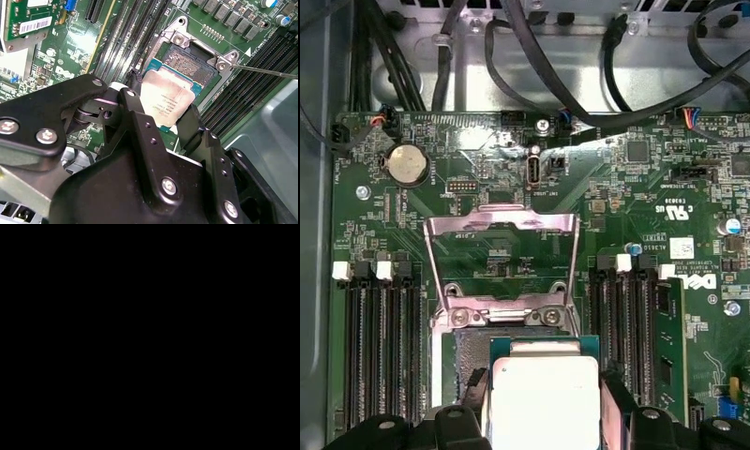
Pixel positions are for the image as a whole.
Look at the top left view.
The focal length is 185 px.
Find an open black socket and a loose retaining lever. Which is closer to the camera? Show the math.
Open black socket: at (189, 65), depth ≈ 17.1 cm
Loose retaining lever: at (265, 71), depth ≈ 13.2 cm
Depths: 13.2 < 17.1
Answer: loose retaining lever
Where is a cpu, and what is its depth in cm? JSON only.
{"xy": [166, 100], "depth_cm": 14.9}
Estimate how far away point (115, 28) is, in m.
0.158
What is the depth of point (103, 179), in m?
0.062
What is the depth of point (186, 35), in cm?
15.7
